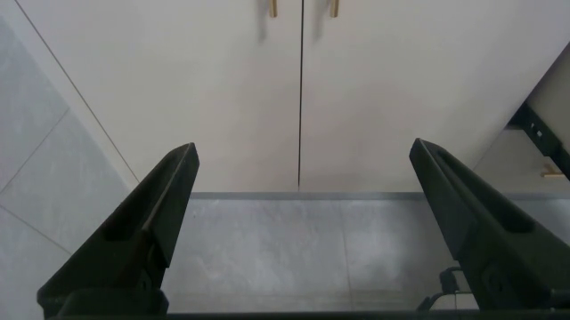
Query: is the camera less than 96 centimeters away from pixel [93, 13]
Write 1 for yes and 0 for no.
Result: 1
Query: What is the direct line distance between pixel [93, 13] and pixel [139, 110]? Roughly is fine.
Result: approx. 19 centimeters
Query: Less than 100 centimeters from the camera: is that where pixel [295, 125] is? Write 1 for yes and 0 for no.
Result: 1
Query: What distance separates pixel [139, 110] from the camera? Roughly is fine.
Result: approx. 57 centimeters
